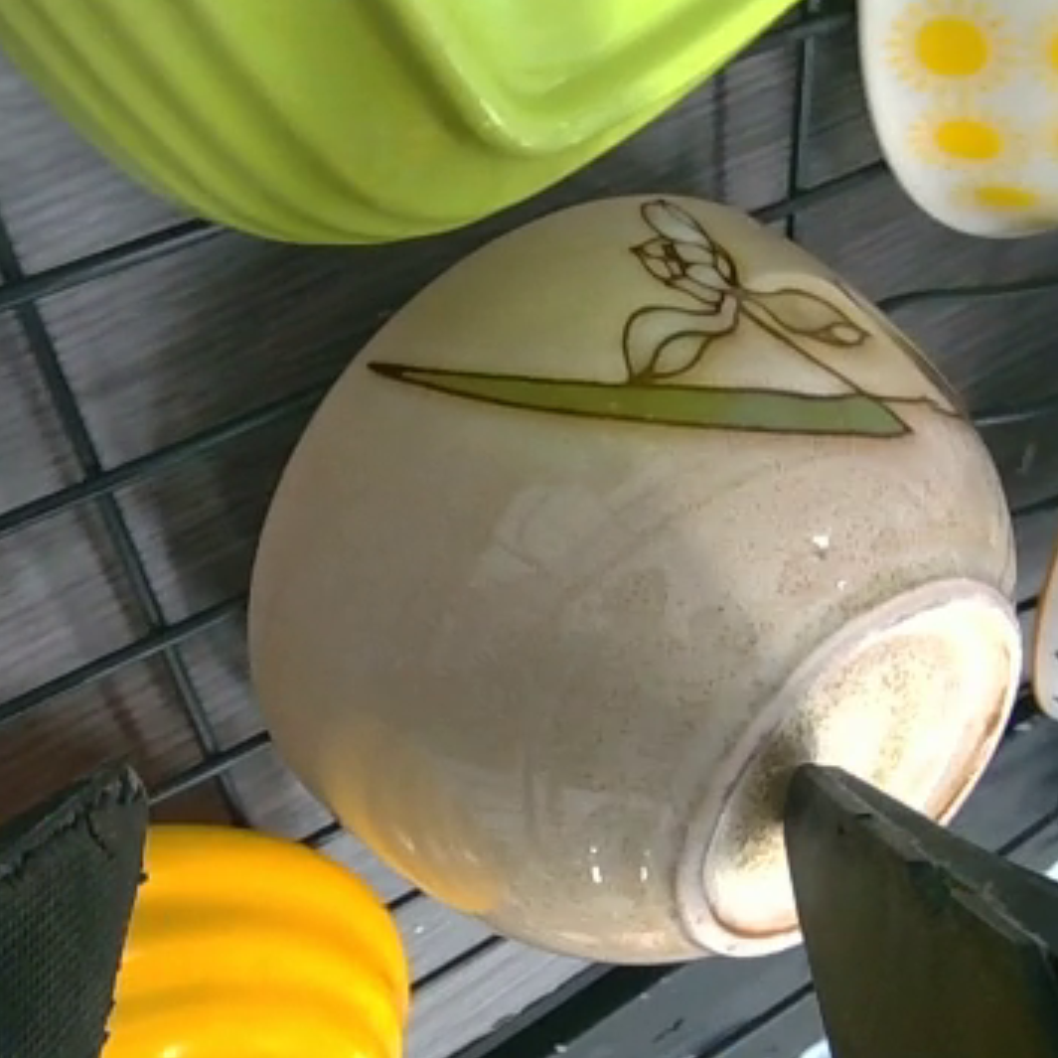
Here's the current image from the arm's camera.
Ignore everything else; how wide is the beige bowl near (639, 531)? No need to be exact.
Looks like 10 cm.
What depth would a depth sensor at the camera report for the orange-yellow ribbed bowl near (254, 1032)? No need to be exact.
17 cm, roughly.
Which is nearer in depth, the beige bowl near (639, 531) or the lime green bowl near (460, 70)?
The lime green bowl is in front.
